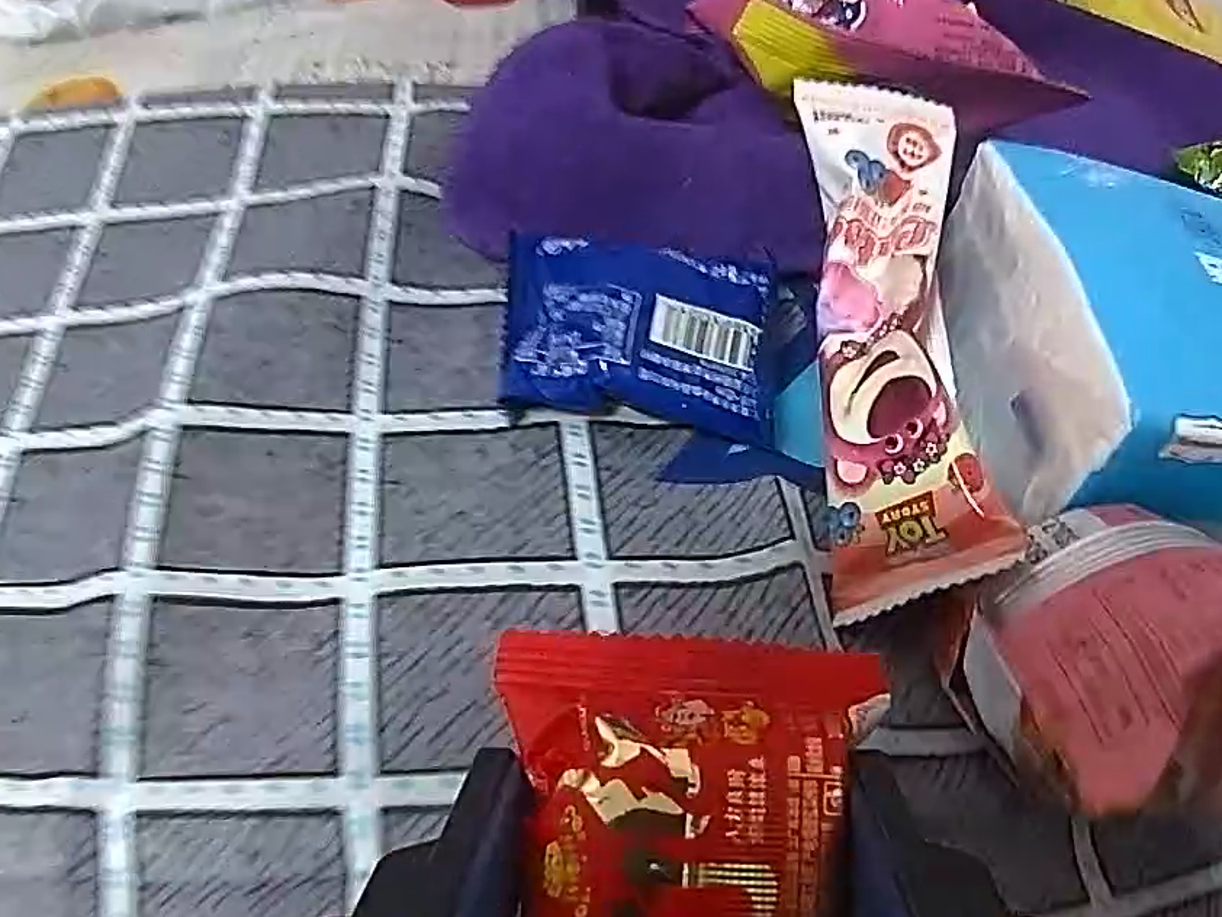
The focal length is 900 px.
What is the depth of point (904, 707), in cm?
15.6
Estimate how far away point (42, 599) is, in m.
0.136
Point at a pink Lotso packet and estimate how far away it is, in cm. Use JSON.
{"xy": [915, 511], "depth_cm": 15.3}
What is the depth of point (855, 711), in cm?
11.1
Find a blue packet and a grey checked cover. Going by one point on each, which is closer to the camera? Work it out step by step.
Blue packet: pixel (649, 327), depth ≈ 17.9 cm
Grey checked cover: pixel (84, 517), depth ≈ 14.7 cm
Depths: 14.7 < 17.9
Closer to the camera: grey checked cover
